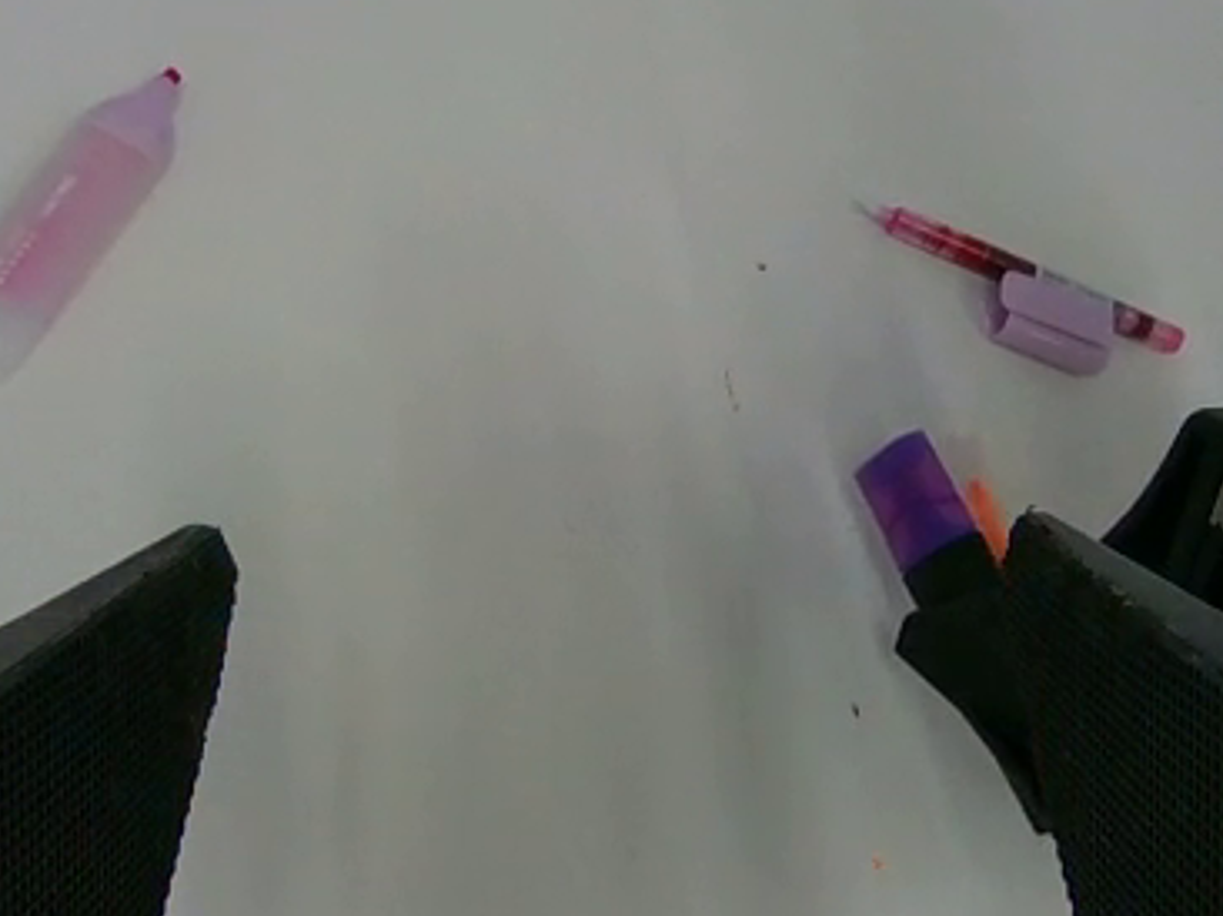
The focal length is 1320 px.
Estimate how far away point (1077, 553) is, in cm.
12.8
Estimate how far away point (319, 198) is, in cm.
37.1
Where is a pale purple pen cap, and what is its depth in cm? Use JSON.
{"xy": [907, 483], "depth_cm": 36.7}
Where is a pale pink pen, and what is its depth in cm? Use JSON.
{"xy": [38, 255], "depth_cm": 33.1}
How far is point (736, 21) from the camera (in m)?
0.45
